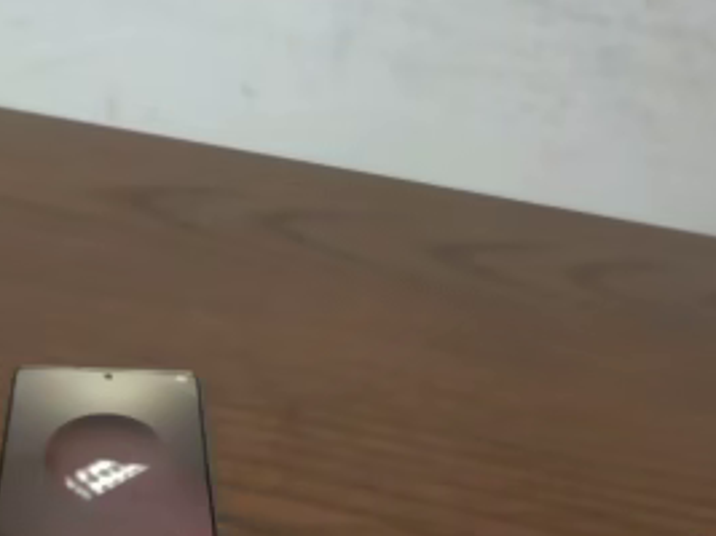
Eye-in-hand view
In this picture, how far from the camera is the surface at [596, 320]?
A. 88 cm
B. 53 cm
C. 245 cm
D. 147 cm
B
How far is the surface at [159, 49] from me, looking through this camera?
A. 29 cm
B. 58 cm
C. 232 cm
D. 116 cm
B
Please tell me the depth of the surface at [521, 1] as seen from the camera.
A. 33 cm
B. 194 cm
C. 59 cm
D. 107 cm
C
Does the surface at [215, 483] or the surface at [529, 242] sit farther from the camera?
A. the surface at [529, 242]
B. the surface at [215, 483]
A
